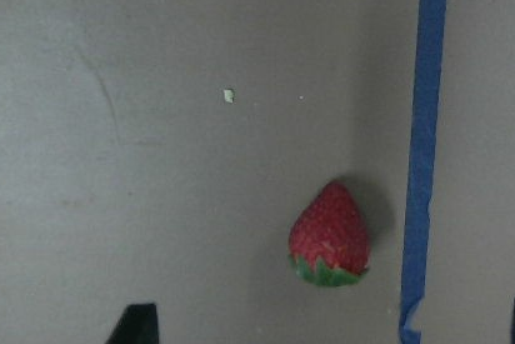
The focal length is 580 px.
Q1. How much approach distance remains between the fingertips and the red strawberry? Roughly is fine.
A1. approx. 4 cm

